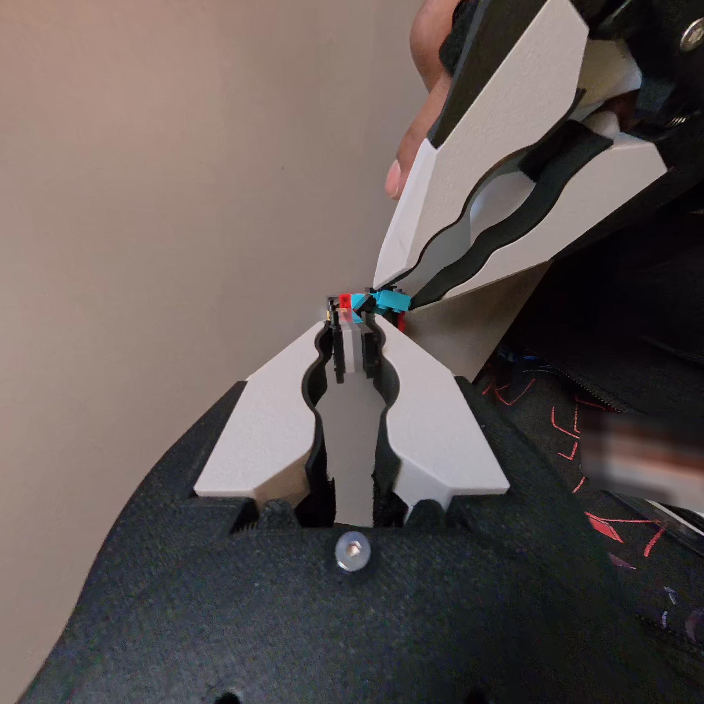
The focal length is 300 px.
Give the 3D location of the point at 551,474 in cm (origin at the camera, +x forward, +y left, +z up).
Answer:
(6.7, -4.5, -2.8)

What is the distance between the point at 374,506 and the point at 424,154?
0.228 m

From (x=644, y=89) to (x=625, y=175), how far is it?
2.3cm

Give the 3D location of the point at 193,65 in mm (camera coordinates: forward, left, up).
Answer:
(148, 80, 144)

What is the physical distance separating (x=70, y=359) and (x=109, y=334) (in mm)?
25

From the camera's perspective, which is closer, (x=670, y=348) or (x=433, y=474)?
(x=433, y=474)

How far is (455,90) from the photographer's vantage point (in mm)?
85

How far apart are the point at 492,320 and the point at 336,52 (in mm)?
186

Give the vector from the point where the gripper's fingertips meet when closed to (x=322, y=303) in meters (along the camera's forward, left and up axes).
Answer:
(0.036, 0.019, 0.015)

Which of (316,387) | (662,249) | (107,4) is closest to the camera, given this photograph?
(316,387)

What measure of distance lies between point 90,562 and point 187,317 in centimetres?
17.7

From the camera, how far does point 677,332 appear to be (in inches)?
6.59

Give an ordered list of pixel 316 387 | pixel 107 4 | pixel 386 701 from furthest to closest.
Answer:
pixel 107 4, pixel 316 387, pixel 386 701

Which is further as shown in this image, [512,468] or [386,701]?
[512,468]

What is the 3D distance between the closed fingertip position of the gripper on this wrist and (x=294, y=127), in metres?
0.113

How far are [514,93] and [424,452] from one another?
10.4cm

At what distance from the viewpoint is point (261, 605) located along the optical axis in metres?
0.044

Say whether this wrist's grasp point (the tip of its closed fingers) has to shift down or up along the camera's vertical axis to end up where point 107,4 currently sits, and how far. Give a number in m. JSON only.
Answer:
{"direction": "up", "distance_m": 0.145}

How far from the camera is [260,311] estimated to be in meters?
0.182

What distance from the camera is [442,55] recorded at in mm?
98

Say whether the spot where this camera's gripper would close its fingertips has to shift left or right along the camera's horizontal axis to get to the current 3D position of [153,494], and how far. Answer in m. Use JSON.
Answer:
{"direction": "left", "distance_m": 0.043}

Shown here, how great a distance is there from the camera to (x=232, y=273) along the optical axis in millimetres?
174

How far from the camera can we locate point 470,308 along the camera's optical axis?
0.209m

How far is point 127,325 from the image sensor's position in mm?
169

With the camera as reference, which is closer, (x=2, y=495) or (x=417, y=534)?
(x=417, y=534)

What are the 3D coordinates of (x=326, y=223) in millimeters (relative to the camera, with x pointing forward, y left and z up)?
(178, 15, 78)

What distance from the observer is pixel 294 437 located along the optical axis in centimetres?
7.5
